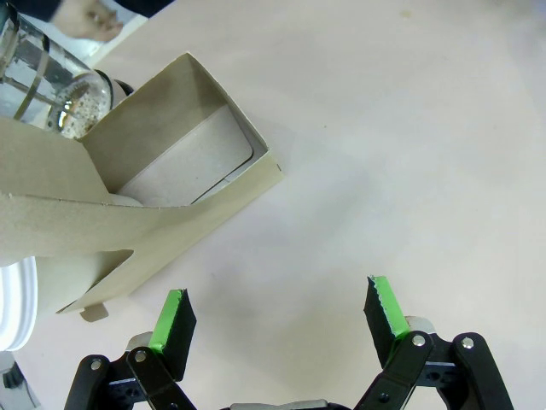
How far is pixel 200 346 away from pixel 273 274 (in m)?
0.094

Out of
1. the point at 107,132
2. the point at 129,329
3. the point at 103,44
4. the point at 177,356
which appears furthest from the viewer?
the point at 103,44

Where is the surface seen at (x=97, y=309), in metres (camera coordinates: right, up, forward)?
(-0.175, -0.100, 0.263)

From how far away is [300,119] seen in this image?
0.821 feet

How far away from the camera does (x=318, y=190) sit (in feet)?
0.800

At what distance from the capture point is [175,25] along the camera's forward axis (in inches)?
10.96

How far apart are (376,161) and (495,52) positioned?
0.187 metres

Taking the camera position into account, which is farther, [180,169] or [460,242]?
[180,169]

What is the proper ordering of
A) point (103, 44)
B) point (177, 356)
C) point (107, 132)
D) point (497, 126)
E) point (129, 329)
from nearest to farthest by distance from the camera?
1. point (177, 356)
2. point (107, 132)
3. point (497, 126)
4. point (129, 329)
5. point (103, 44)

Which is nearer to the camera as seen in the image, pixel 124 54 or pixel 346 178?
pixel 346 178

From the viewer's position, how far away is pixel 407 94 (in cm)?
23.8

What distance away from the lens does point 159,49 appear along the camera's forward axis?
27.9cm

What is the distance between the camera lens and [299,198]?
246 mm

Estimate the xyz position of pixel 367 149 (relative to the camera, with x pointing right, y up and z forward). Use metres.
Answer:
(0.077, 0.048, 0.240)

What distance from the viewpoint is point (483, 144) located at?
22.4cm

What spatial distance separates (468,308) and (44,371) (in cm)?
47.5

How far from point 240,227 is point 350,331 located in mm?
124

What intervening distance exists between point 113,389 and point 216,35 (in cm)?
29.8

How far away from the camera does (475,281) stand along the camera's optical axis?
0.714 feet

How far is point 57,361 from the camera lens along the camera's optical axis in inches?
10.71

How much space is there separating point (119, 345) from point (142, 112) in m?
0.221

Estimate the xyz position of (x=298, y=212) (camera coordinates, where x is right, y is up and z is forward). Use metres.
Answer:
(0.020, -0.002, 0.245)

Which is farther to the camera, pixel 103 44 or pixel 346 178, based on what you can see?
pixel 103 44
